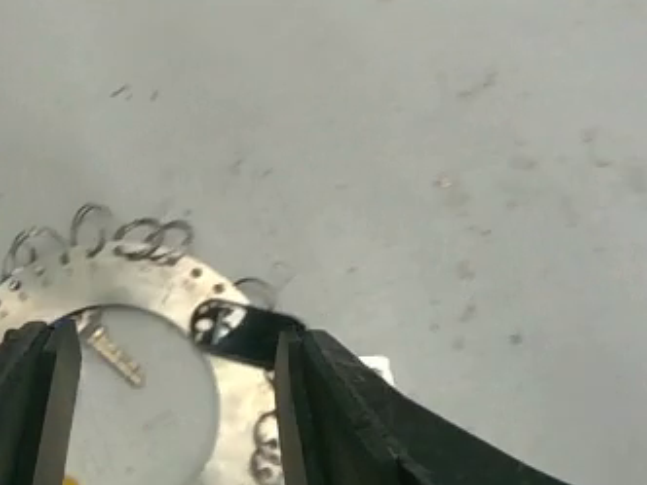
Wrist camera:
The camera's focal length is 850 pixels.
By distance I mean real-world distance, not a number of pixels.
How far is the spot at column 599, row 37 located from the spot at column 277, row 63?
5.6 in
I'd like the distance from the camera to the spot at column 527, row 71.
15.3 in
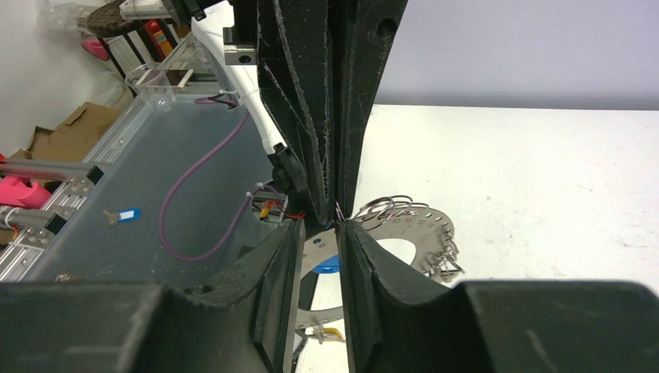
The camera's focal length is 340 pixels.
How far is the spot at column 518, row 125 located from the spot at column 46, row 293?
28.3 in
I'd like the distance from the camera to the spot at column 121, row 234.
23.7 in
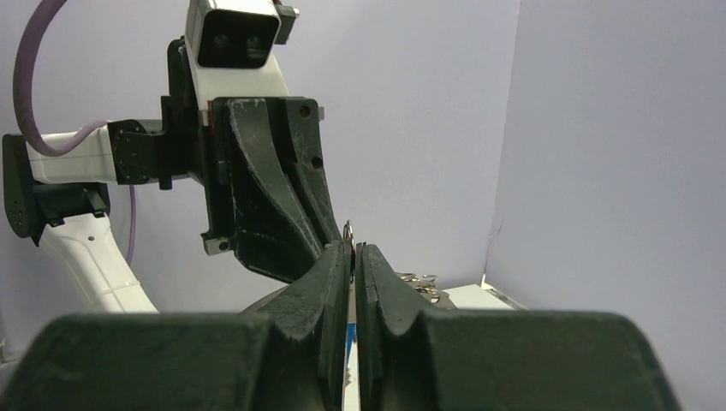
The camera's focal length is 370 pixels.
How far is the spot at column 417, row 125 located from the spot at column 107, row 300?
25.4 in
I'd like the distance from the camera to the spot at column 447, row 169.
35.1 in
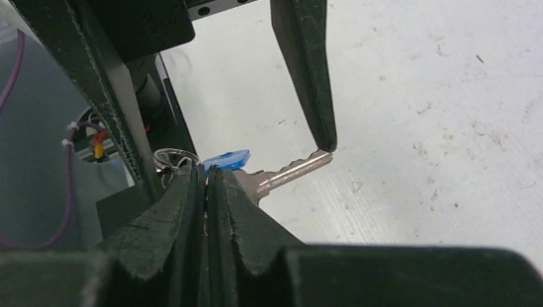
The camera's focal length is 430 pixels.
How far is the spot at column 272, row 242 located from the spot at column 128, row 50?
5.7 in
I'd like the distance from the camera to the spot at column 132, row 193.
19.4 in
